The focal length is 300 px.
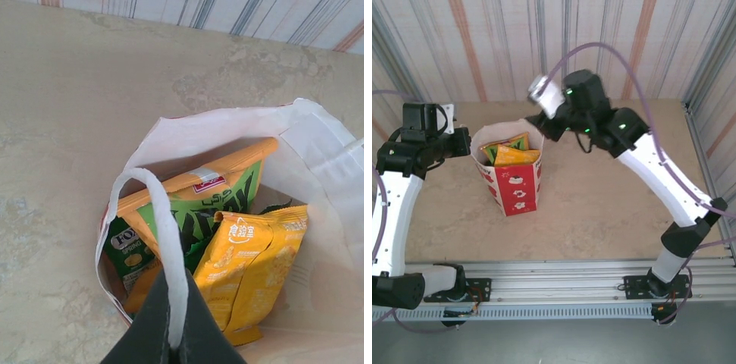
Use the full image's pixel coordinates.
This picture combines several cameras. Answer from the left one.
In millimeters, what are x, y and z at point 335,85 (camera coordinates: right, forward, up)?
(331, 645, 209)

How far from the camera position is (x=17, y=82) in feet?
1.403

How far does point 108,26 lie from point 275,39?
349 mm

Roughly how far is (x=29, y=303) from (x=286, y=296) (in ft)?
0.956

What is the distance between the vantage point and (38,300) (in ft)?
1.138

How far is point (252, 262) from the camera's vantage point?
237 mm

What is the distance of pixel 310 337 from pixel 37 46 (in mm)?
527

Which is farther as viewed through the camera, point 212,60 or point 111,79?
point 212,60

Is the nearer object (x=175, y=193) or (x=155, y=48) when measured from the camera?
(x=175, y=193)

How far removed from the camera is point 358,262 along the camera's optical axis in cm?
24.2

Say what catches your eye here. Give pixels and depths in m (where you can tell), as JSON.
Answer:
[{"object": "dark green packet", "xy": [122, 255]}, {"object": "yellow packet", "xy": [258, 264], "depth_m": 0.244}]

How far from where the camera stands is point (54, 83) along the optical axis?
445 mm

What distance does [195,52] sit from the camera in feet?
1.818

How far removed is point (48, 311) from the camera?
347 mm

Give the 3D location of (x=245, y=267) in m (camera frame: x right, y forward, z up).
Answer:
(0.050, 0.235, -0.067)

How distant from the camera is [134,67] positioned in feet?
1.643

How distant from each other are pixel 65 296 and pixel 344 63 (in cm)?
73.4

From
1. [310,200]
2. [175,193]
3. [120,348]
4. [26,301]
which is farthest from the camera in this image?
[26,301]
